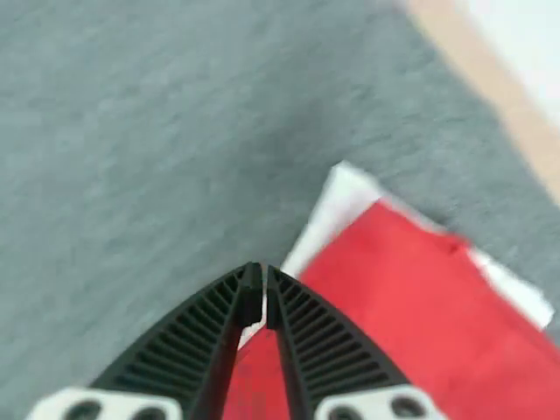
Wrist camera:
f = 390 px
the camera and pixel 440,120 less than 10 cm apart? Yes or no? no
